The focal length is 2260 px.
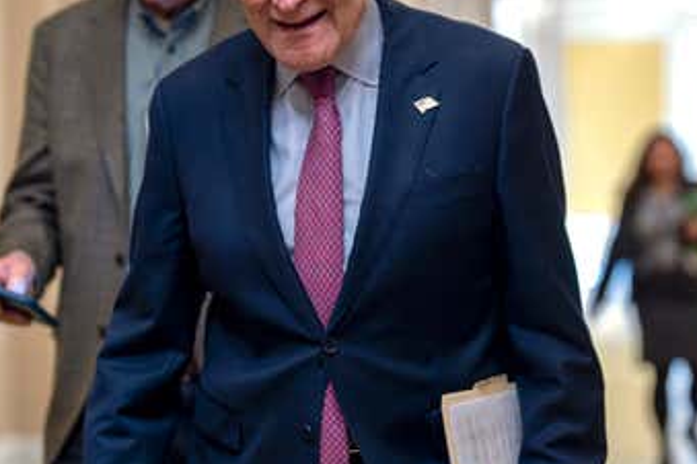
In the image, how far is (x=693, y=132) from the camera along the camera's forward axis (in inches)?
1386

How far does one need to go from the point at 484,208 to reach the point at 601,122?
107ft

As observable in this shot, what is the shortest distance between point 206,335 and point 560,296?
1.63ft

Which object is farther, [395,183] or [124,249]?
[124,249]

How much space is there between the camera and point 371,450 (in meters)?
2.93

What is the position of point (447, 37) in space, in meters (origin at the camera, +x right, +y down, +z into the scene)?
(0.13, -0.26, 3.05)

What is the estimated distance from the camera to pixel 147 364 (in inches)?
124

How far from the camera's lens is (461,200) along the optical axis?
2961 mm

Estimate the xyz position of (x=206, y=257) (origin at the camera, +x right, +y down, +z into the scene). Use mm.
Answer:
(-191, 35, 3040)

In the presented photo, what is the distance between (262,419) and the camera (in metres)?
2.98

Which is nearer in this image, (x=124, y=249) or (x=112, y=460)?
(x=112, y=460)

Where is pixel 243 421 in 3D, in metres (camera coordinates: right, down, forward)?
(-0.14, 0.25, 3.01)

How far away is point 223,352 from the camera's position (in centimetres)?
307

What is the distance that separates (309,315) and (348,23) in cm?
39

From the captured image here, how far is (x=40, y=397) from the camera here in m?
10.1

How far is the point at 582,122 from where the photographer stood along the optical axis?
35572mm

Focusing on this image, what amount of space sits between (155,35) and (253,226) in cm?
118

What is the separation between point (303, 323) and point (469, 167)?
30 cm

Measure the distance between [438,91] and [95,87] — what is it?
1195mm

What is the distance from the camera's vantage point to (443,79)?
301cm

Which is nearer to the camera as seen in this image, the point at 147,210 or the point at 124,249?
the point at 147,210
